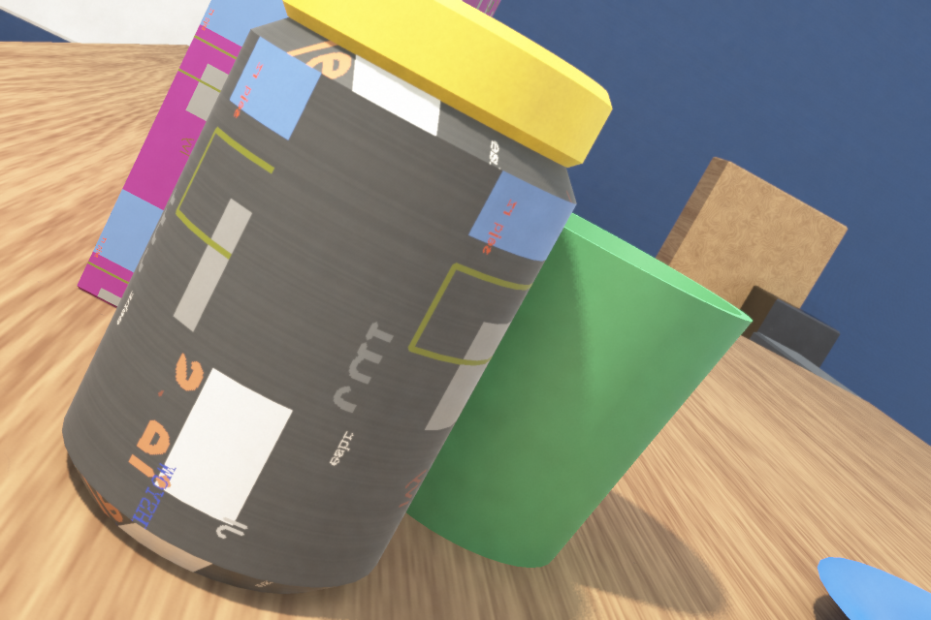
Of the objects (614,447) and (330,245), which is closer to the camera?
(330,245)

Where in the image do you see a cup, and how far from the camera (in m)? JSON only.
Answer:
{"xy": [572, 396], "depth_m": 0.242}

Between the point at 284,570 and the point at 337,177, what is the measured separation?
0.07m

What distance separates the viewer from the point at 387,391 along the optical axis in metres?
0.18

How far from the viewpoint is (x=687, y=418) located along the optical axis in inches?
22.92

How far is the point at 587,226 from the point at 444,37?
15.0 centimetres

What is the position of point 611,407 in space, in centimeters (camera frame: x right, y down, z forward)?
(3.3, 2.2, 24.5)

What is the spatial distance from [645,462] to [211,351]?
29.0 cm

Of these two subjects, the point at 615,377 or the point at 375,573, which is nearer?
the point at 375,573

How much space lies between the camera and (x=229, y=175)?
0.17 meters

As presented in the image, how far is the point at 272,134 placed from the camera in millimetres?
171

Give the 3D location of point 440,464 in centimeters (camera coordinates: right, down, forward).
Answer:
(-0.6, 3.7, 25.3)

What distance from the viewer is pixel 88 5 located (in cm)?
163.2

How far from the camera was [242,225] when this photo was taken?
17.2cm

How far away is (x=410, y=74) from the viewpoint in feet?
0.55

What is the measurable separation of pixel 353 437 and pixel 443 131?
53 millimetres

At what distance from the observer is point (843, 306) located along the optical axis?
3374 millimetres
